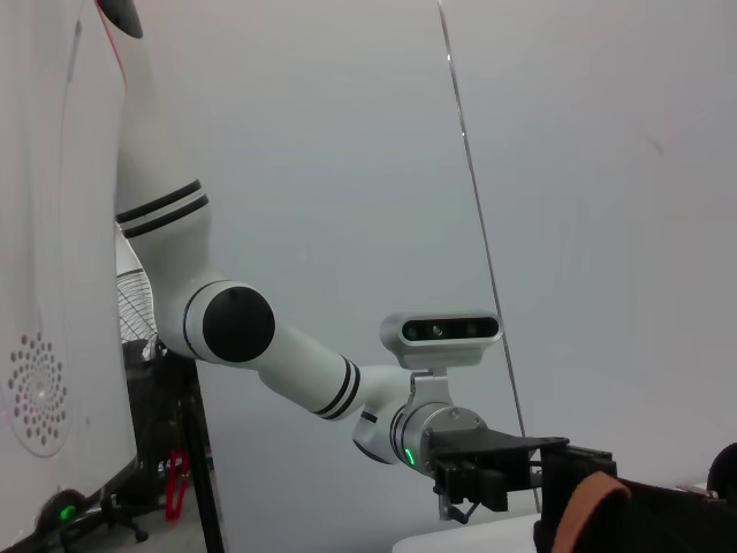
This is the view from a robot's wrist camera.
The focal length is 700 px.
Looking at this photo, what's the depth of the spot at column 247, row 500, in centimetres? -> Close to 90.3 centimetres.
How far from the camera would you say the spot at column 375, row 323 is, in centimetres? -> The camera is 90.7 centimetres from the spot at column 375, row 323.
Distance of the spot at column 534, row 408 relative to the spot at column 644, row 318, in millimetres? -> 185 millimetres or so.
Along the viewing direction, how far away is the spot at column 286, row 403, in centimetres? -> 90.3 centimetres.
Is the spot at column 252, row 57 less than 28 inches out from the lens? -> No.
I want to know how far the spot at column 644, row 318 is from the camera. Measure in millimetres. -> Looks like 919 millimetres.
